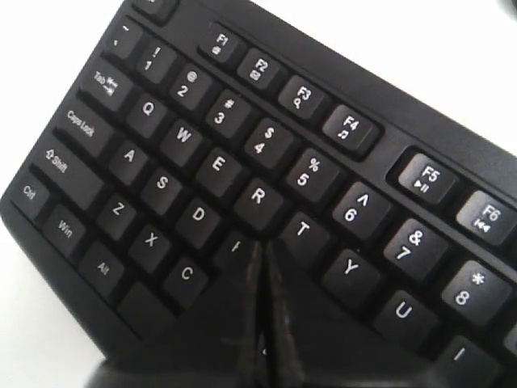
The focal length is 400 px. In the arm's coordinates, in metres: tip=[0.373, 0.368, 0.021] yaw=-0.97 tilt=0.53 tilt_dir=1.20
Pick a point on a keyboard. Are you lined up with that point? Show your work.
Keyboard: at (211, 131)
Where the gripper would land: (274, 281)
Offset right in the image ≈ -0.026 m
Offset up in the image ≈ 0.052 m
Image right, in the arm's axes = (cos(yaw), sin(yaw)) = (cos(-0.97), sin(-0.97)) = (0.565, -0.825)
Image up, in the arm's axes = (-sin(yaw), cos(yaw)) = (0.825, 0.565)
Move = offset right · image right + offset up · image up = -0.026 · (0.565, -0.825) + 0.052 · (0.825, 0.565) = (0.028, 0.051) m
Target = tip + move = (0.373, 0.368) + (0.028, 0.051) = (0.401, 0.419) m
Length of the move = √(0.028² + 0.051²) = 0.058 m
Lined up (within 0.02 m)? 0.058 ≥ 0.02, so no
